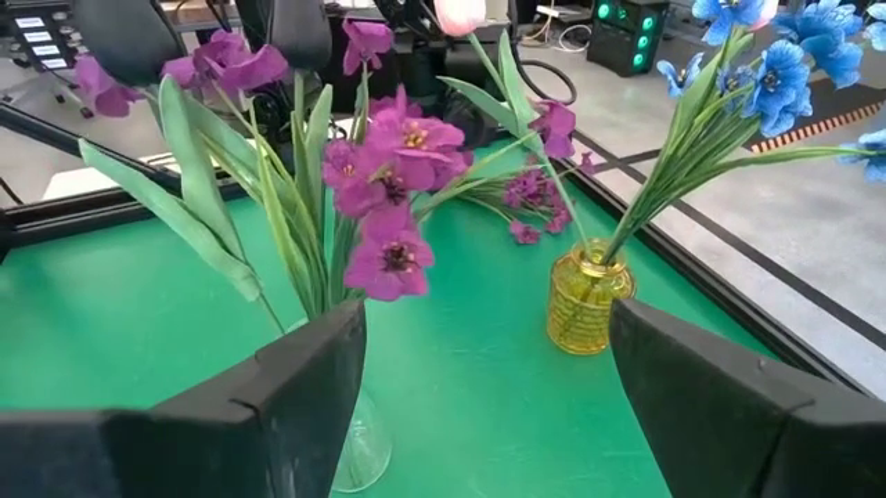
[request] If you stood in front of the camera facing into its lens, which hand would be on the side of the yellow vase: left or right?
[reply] left
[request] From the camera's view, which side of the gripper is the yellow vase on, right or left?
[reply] right
